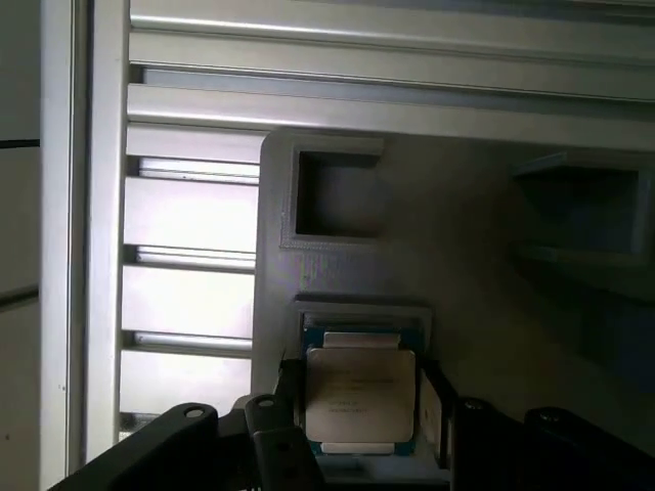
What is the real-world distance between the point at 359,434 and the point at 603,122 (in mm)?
168

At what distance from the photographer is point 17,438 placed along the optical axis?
1080 millimetres

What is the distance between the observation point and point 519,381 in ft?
0.59

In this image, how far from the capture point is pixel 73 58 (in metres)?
0.17

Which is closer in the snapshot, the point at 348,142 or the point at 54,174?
the point at 348,142

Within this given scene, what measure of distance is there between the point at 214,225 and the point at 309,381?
0.261 ft

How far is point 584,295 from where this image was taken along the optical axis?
17.7 centimetres

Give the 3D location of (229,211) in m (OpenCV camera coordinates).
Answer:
(-0.044, -0.017, 0.180)

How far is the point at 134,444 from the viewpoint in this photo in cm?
8.8

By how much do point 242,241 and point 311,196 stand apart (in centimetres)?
3.8

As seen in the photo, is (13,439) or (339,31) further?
(13,439)

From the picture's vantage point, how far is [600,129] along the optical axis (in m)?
0.17

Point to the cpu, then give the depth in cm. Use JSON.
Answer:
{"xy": [359, 394], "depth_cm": 15.5}

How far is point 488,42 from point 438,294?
4.38 inches

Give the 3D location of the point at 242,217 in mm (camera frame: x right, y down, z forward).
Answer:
(-39, -15, 180)

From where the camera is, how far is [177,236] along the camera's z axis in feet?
0.59

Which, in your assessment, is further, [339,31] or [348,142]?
[339,31]

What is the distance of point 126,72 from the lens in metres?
0.17
